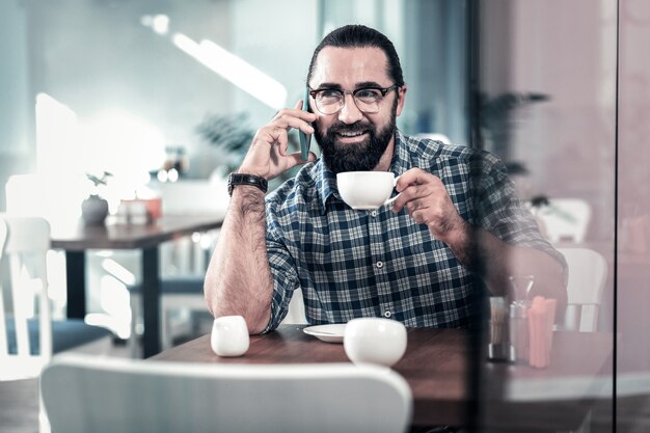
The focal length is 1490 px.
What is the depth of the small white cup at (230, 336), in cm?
201.6
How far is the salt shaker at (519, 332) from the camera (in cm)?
162.6
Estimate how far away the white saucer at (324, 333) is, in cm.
211.8
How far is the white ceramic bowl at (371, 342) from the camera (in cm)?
191.4
